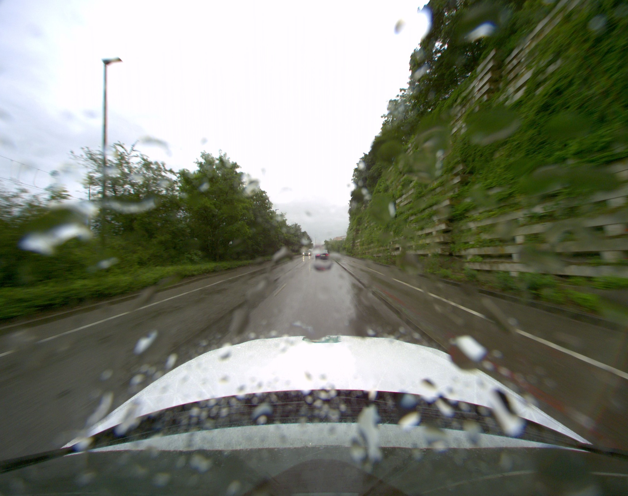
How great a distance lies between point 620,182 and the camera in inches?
204

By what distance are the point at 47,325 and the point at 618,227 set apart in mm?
12301

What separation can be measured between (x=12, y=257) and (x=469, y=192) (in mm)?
15271

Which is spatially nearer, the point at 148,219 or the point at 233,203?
the point at 148,219

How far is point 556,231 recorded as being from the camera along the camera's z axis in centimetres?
652

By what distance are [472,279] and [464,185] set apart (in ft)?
19.8

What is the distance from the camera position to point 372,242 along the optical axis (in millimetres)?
26321

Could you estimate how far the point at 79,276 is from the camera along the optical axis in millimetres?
7092

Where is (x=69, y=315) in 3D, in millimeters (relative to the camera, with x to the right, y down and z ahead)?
(-5727, 1561, 5399)

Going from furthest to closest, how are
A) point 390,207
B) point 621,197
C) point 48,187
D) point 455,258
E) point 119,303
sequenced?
point 390,207 > point 455,258 > point 48,187 > point 119,303 > point 621,197

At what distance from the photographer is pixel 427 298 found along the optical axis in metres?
6.25

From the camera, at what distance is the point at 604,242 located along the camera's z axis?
527 centimetres

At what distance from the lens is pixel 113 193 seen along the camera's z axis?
11959mm

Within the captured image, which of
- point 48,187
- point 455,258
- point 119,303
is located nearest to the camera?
point 119,303

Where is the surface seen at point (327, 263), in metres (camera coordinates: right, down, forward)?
(0.86, 1.63, 23.03)

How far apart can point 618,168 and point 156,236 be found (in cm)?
1672

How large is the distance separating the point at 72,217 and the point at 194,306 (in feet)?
13.6

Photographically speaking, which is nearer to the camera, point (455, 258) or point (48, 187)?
point (48, 187)

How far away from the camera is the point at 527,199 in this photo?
7555mm

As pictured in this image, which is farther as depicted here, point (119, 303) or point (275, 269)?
point (275, 269)

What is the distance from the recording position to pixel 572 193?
5.94 m

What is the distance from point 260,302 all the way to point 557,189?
897 cm

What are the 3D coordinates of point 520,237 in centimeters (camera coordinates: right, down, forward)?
(658, -31, 767)
